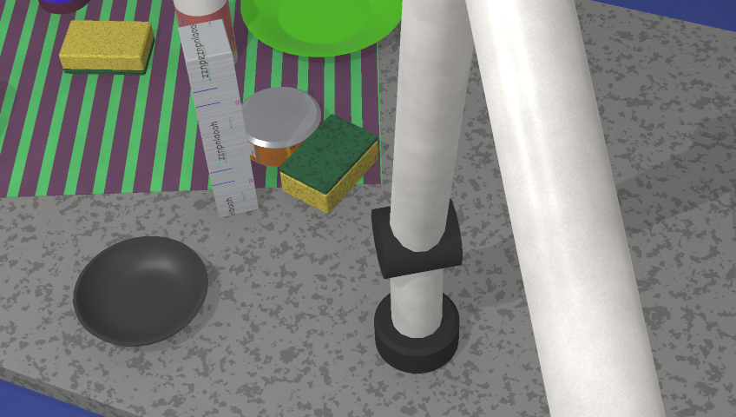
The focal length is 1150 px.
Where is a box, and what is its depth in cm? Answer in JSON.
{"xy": [220, 115], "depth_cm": 99.4}
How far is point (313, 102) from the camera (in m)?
1.140
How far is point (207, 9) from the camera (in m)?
1.153
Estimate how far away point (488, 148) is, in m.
1.140
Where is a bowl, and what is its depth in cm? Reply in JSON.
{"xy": [141, 291], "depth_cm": 103.7}
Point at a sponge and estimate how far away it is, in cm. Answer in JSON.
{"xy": [329, 162], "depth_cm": 108.7}
